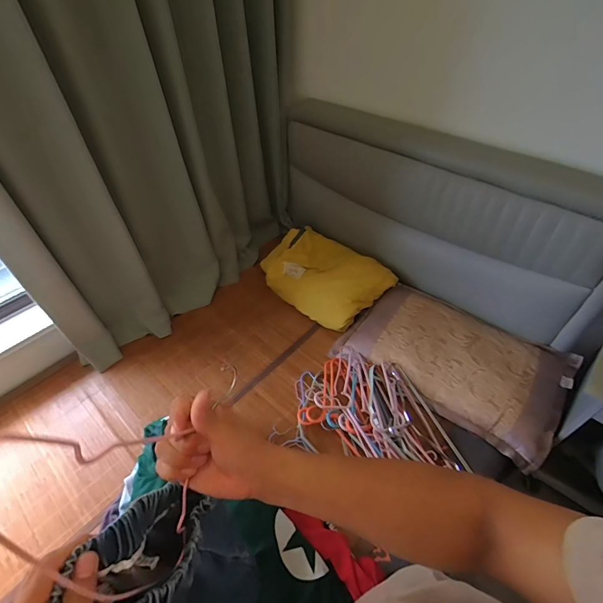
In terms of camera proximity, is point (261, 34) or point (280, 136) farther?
point (280, 136)

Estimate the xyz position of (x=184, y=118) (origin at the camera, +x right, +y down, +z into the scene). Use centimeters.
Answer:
(-36.5, -57.0, 110.2)

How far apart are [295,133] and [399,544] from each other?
1491 millimetres

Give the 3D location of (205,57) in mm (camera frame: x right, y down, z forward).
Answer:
(-314, -795, 1148)

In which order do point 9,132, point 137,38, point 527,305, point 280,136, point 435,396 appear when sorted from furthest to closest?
1. point 280,136
2. point 527,305
3. point 435,396
4. point 137,38
5. point 9,132

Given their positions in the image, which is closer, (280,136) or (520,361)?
(520,361)

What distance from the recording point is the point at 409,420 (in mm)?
1081

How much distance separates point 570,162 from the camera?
1.002m

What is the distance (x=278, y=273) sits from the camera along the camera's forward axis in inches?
56.98

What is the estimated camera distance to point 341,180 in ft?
4.987

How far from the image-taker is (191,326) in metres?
1.411

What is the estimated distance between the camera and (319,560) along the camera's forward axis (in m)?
0.834

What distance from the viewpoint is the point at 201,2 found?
1051 millimetres

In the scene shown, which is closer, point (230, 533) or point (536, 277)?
point (230, 533)

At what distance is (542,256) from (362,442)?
31.94 inches

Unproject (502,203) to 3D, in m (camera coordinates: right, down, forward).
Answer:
(0.601, -0.294, 1.056)

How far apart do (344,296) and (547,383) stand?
29.15 inches

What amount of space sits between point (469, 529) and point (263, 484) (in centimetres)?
20.9

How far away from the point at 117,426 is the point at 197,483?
0.935 meters

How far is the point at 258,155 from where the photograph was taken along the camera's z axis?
145.7 centimetres

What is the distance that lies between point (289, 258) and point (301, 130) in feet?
1.733

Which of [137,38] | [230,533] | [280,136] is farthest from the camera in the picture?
[280,136]

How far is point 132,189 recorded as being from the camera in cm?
110.5
